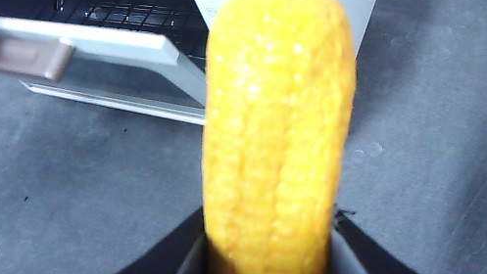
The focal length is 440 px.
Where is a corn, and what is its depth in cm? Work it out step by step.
Position in the image: (275, 163)
Edge pixels: (202, 172), (339, 177)
Apparent size = sqrt((339 - 202)^2 + (177 - 172)^2) = 137 px
True size ≈ 3.2 cm
Depth = focal length * true size / apparent size = 440 * 3.2 / 137 = 10.3 cm
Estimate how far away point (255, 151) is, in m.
0.10
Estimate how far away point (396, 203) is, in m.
0.37
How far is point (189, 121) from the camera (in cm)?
43.7
